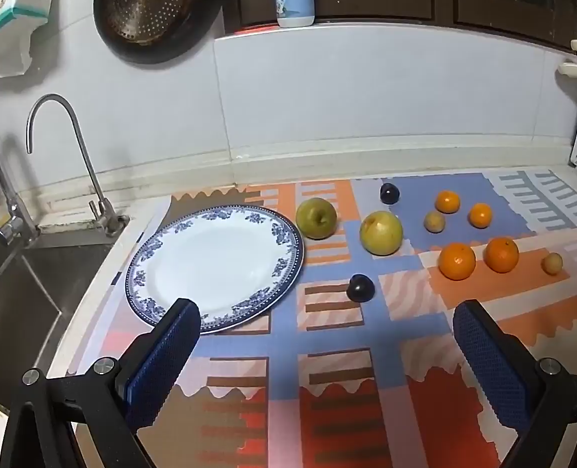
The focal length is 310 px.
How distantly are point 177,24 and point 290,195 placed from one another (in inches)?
12.19

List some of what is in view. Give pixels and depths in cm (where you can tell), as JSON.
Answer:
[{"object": "steel sink", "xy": [5, 300]}, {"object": "blue-rimmed white plate", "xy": [215, 266], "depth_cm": 35.4}]

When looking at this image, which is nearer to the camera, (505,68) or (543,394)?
(543,394)

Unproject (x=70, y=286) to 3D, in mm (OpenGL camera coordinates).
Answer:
(-329, -83, -372)

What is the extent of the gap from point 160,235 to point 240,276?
15.0cm

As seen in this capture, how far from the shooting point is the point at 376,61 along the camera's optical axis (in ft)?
1.30

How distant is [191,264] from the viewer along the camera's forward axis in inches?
14.24

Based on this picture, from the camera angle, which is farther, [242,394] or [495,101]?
[495,101]

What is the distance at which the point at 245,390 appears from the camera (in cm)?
22.8

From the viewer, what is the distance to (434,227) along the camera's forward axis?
0.34 meters

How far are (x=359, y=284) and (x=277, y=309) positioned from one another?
0.08 meters

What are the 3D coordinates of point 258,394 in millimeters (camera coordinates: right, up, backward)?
(-28, -130, -224)

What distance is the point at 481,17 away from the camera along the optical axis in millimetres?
373

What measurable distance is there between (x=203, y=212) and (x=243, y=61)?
0.23 m

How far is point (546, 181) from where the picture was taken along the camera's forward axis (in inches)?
16.07

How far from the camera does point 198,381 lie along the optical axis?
238 mm

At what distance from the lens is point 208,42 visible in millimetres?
386

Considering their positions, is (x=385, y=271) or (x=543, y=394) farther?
(x=385, y=271)
